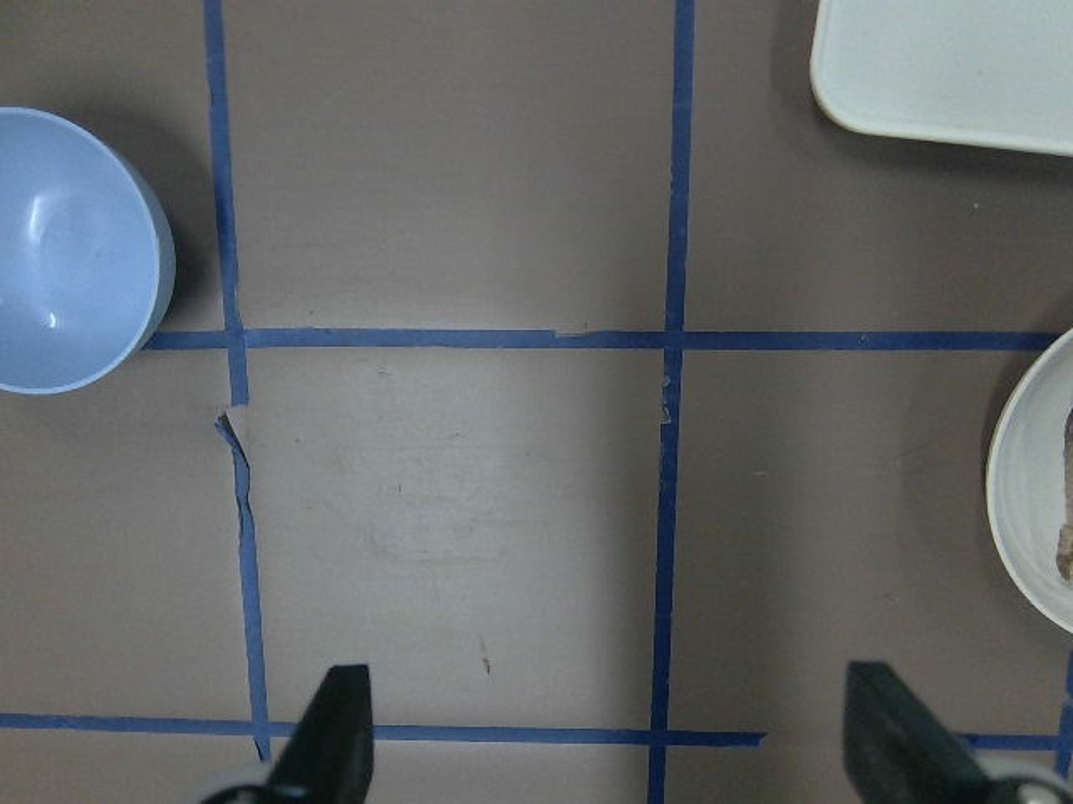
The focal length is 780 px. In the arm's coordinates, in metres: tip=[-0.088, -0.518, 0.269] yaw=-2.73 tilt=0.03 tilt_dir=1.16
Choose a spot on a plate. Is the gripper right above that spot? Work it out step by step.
Plate: at (1025, 503)
Where the gripper would land: (579, 440)
Error right in the image ≈ 0.242 m
Error up in the image ≈ -0.037 m
Image right, in the arm's axes = (cos(yaw), sin(yaw)) = (cos(-2.73), sin(-2.73)) = (-0.916, -0.400)
Image up, in the arm's axes = (-sin(yaw), cos(yaw)) = (0.400, -0.916)
Move = error right × image right + error up × image up = 0.242 × (-0.916, -0.400) + (-0.037) × (0.400, -0.916) = (-0.236, -0.063) m
New position = tip + move = (-0.088, -0.518) + (-0.236, -0.063) = (-0.324, -0.581) m
Length of the move = √((-0.236)² + (-0.063)²) = 0.244 m
Lined up (within 0.02 m)? 0.244 ≥ 0.02, so no
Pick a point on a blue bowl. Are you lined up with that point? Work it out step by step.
Blue bowl: at (67, 250)
Where the gripper would land: (579, 440)
Error right in the image ≈ -0.272 m
Error up in the image ≈ 0.111 m
Image right, in the arm's axes = (cos(yaw), sin(yaw)) = (cos(-2.73), sin(-2.73)) = (-0.916, -0.400)
Image up, in the arm's axes = (-sin(yaw), cos(yaw)) = (0.400, -0.916)
Move = error right × image right + error up × image up = -0.272 × (-0.916, -0.400) + 0.111 × (0.400, -0.916) = (0.294, 0.007) m
New position = tip + move = (-0.088, -0.518) + (0.294, 0.007) = (0.206, -0.511) m
Length of the move = √(0.294² + 0.007²) = 0.294 m
Lined up (within 0.02 m)? 0.294 ≥ 0.02, so no
